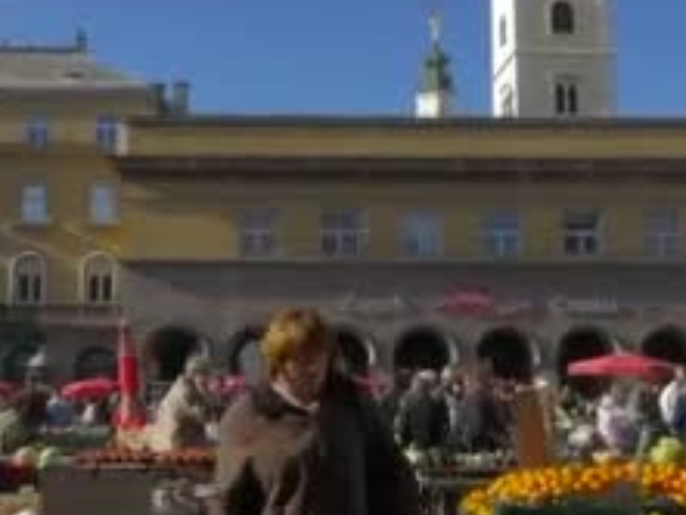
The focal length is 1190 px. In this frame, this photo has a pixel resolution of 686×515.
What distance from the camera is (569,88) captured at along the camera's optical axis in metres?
53.3

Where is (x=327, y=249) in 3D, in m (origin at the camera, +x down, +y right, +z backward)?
(-0.26, -0.50, -38.47)

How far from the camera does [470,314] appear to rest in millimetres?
37866

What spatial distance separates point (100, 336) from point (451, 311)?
13342mm

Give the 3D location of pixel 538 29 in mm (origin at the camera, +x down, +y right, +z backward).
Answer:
(-10318, 8842, -53606)

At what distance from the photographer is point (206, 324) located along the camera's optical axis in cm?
3694

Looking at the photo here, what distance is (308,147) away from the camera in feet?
128

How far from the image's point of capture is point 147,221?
37.6 meters

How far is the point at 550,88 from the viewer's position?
2090 inches

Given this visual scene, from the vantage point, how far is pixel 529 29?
5345 centimetres

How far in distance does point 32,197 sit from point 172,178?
31.0ft

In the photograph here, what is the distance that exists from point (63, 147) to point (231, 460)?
4272 cm

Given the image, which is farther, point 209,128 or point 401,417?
point 209,128

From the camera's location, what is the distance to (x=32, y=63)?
5038 cm

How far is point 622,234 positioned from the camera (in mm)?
38606

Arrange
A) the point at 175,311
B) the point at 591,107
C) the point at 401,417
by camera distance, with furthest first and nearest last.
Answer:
1. the point at 591,107
2. the point at 175,311
3. the point at 401,417

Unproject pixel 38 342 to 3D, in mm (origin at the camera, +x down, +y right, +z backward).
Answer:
(3059, -10923, -42778)

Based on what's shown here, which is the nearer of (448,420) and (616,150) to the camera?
(448,420)

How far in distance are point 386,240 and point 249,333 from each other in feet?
17.5

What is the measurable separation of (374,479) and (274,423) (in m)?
0.45

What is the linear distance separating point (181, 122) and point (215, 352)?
7654 millimetres

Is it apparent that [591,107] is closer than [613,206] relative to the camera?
No

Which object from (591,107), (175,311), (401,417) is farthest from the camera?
(591,107)
